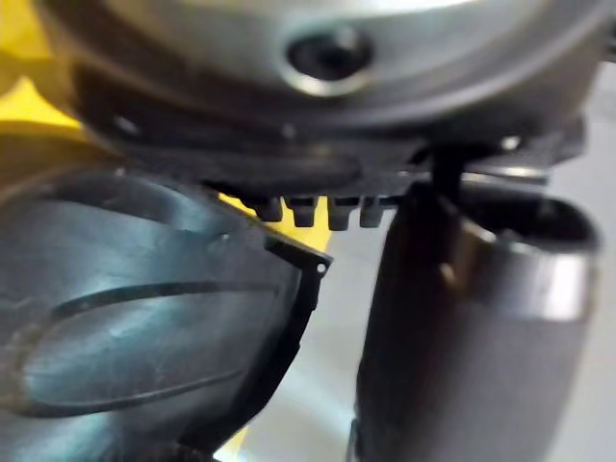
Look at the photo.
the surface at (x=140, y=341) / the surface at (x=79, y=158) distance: 7.5cm
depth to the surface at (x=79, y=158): 9.4cm
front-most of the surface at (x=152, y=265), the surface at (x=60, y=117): the surface at (x=60, y=117)
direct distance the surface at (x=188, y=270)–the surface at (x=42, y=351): 5.4cm
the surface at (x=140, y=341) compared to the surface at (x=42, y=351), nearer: the surface at (x=42, y=351)
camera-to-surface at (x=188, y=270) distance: 13.0cm
